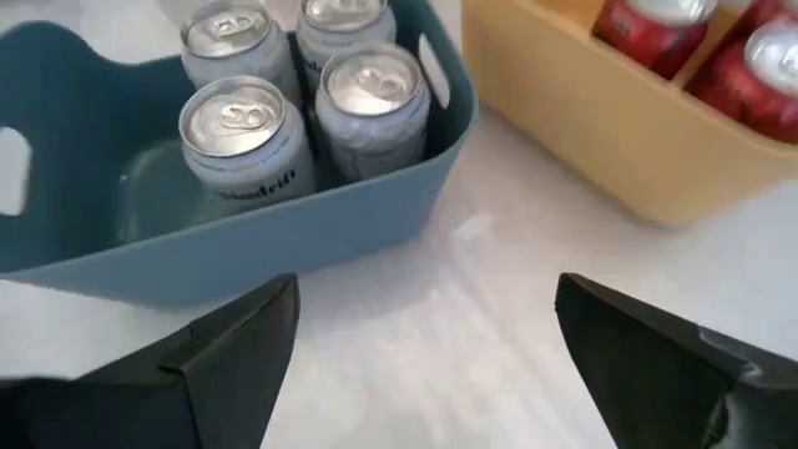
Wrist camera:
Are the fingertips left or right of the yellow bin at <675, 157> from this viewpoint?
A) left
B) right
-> A
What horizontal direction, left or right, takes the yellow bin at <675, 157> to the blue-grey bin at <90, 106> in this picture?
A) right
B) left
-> B
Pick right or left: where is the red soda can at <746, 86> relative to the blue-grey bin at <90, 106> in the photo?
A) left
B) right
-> B
